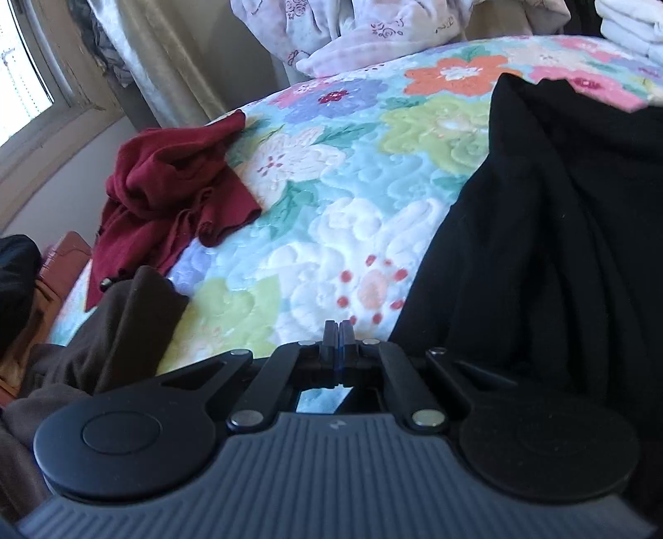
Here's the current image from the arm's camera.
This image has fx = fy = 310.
- What is the true 3D distance from the spot at pixel [480, 36] to the spot at pixel [286, 202] in cm? No need to be exact. Use a full sentence.
- The real-world distance between the spot at pixel [480, 36] and the spot at pixel [286, 202] is approximately 81 cm.
- From where this photo was taken, how far away is the spot at pixel [79, 171] in cm? No need to be exact. Use a full sentence.
- Relative to the camera, the spot at pixel [79, 171] sits at a depth of 62 cm.
- Would you say the spot at pixel [372, 15] lies more than 100 cm from where the camera is? (Y/N)
- N
